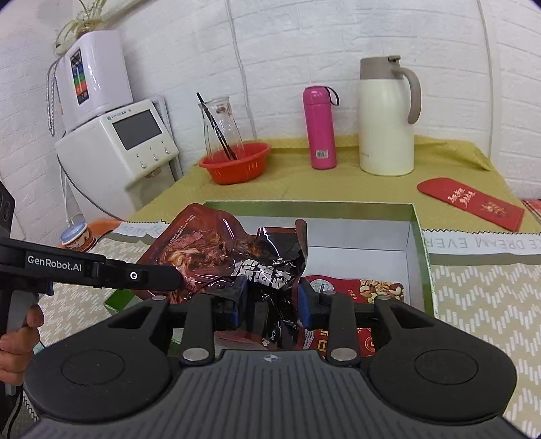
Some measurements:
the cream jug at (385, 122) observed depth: 17.7 inches
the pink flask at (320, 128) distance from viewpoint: 21.5 inches
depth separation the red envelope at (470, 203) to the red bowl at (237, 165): 8.5 inches
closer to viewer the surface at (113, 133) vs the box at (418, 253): the box at (418, 253)
